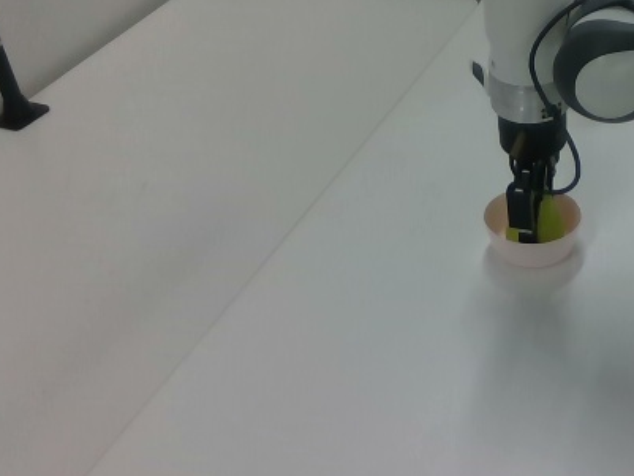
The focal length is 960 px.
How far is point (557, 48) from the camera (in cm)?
94.0
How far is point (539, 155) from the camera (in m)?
1.02
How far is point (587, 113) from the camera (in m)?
0.87
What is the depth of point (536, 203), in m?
1.06
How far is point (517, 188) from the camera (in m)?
1.02
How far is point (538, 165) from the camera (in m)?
1.05
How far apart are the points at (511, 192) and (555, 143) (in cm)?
7.0
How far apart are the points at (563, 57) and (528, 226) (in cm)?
24.8
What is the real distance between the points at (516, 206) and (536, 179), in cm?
4.0
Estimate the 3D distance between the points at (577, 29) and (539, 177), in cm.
23.6
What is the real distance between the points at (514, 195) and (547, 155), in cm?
5.5
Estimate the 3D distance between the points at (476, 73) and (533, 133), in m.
0.10
